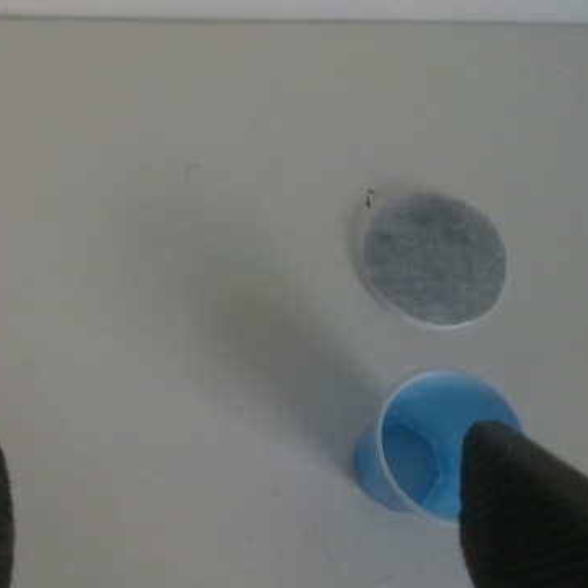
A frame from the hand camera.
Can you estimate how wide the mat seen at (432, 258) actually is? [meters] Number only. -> 0.09
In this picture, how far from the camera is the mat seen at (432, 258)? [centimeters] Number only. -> 46
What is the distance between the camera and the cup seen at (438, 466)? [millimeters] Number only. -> 403
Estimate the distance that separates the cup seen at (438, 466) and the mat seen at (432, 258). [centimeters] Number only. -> 13
